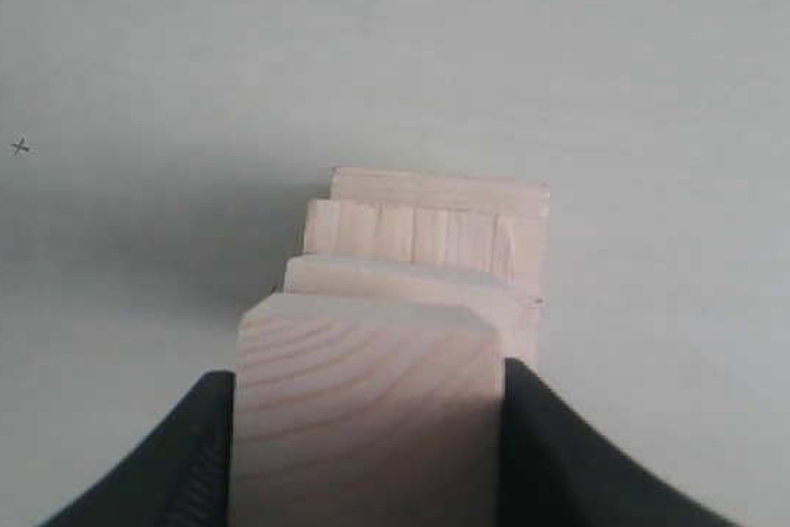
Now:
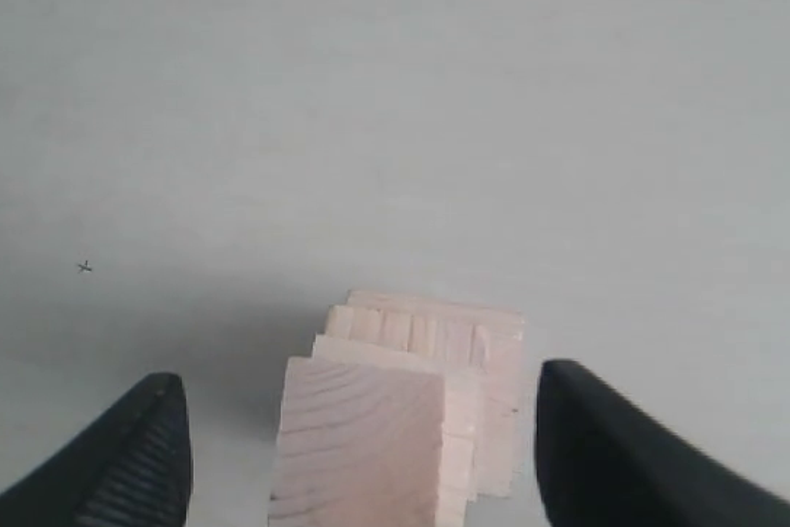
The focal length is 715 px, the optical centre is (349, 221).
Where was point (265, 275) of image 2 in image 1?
[234, 146]
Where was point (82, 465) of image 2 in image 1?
on the gripper
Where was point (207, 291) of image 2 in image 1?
[167, 169]
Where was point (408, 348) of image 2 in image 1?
[411, 255]
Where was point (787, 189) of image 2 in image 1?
out of view
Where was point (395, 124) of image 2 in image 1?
out of view
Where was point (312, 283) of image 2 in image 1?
[290, 152]
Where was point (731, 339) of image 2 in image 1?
[787, 190]
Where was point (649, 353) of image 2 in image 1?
[690, 211]
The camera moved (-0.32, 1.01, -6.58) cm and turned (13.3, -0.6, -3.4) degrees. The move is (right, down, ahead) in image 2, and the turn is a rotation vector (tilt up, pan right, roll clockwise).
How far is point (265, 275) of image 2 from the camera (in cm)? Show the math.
In image 1: (234, 146)
Lens distortion: small
With the camera's turn undone = (234, 146) rotated by (-13.3, 0.6, 3.4) degrees = (241, 306)
Disparity in y = 306 - 275 = 31 px
Pixels from centre = 306 - 221 = 85 px
Depth = (focal length * move down - pixels from centre * move ahead) / disparity = (715 * 1.01 - 85 * (-6.58)) / 31 = (722.15 - (-559.3)) / 31 = 1281.45 / 31 = 41.3 cm
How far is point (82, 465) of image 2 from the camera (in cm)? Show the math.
In image 1: it moves with the camera, so can't triangulate
Depth by eye ~ 8.8 cm
